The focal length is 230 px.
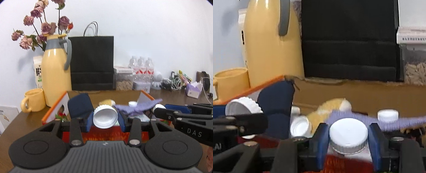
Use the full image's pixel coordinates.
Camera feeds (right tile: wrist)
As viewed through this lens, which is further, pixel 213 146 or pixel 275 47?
pixel 275 47

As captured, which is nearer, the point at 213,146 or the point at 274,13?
the point at 213,146

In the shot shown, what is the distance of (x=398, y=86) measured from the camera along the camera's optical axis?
0.39m

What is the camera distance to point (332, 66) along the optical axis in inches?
23.61

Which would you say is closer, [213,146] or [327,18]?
[213,146]

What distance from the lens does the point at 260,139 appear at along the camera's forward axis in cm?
24.9

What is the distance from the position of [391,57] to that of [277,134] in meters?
0.35

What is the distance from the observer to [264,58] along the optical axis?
50.3 centimetres

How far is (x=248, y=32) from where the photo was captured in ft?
1.66

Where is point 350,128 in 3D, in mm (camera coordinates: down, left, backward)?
(25, -18, -134)

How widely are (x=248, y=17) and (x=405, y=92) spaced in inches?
14.93

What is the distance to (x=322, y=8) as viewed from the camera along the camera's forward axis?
572 mm

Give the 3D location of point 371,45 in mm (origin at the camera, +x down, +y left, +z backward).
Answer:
(-100, -125, -537)

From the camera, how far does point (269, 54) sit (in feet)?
1.63

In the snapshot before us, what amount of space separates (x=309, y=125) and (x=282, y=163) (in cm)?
22.1

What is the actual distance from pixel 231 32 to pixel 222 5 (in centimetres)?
12.0

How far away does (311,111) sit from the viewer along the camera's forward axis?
48.1cm
